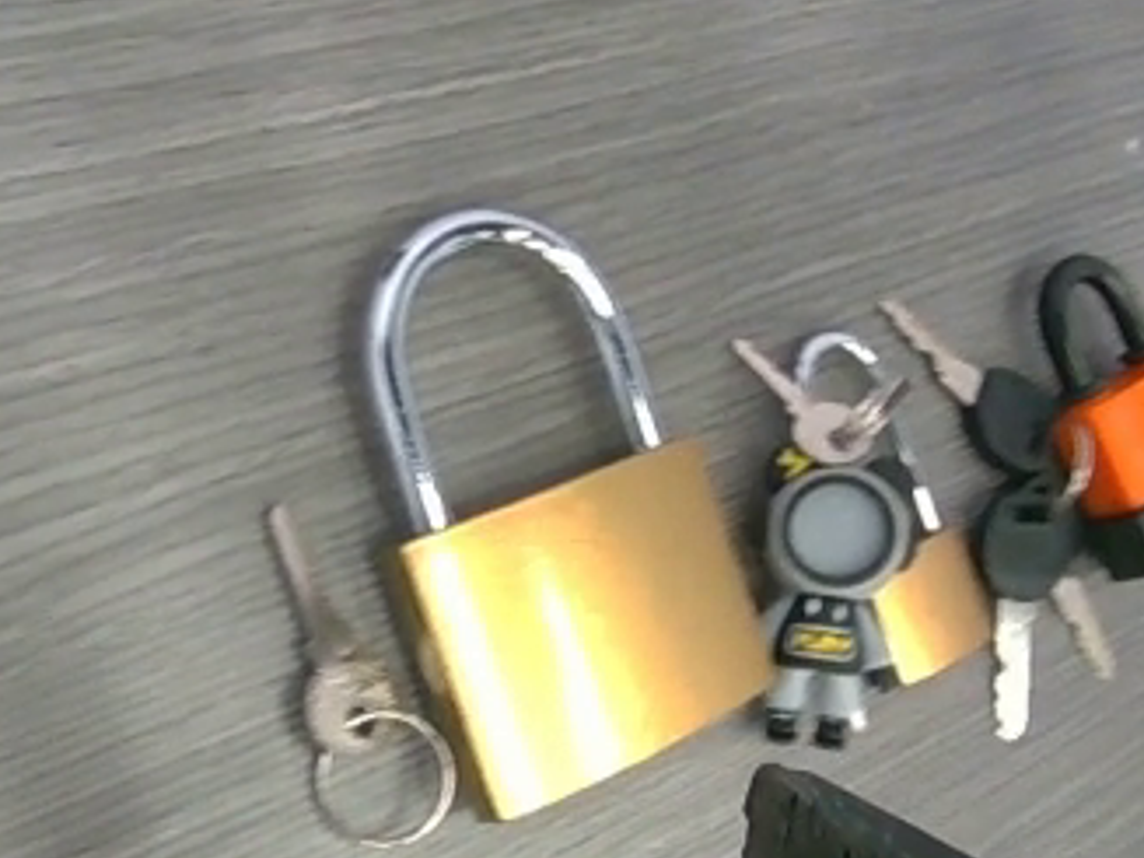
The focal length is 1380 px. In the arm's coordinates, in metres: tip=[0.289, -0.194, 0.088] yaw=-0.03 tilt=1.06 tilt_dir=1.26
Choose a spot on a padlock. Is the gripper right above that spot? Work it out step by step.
Padlock: at (589, 632)
Where the gripper would land: (144, 796)
Offset right in the image ≈ 0.072 m
Offset up in the image ≈ 0.028 m
Image right, in the arm's axes = (cos(yaw), sin(yaw)) = (cos(-0.03), sin(-0.03)) = (1.000, -0.030)
Image up, in the arm's axes = (-sin(yaw), cos(yaw)) = (0.030, 1.000)
Move = offset right · image right + offset up · image up = 0.072 · (1.000, -0.030) + 0.028 · (0.030, 1.000) = (0.073, 0.026) m
New position = tip + move = (0.289, -0.194) + (0.073, 0.026) = (0.362, -0.168) m
Length of the move = √(0.073² + 0.026²) = 0.077 m
Lined up (within 0.02 m)? 0.077 ≥ 0.02, so no
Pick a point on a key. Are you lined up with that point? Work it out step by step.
Key: at (1009, 411)
Where the gripper would land: (144, 796)
Offset right in the image ≈ 0.195 m
Offset up in the image ≈ 0.084 m
Image right, in the arm's axes = (cos(yaw), sin(yaw)) = (cos(-0.03), sin(-0.03)) = (1.000, -0.030)
Image up, in the arm's axes = (-sin(yaw), cos(yaw)) = (0.030, 1.000)
Move = offset right · image right + offset up · image up = 0.195 · (1.000, -0.030) + 0.084 · (0.030, 1.000) = (0.198, 0.078) m
New position = tip + move = (0.289, -0.194) + (0.198, 0.078) = (0.487, -0.116) m
Length of the move = √(0.198² + 0.078²) = 0.213 m
Lined up (within 0.02 m)? 0.213 ≥ 0.02, so no
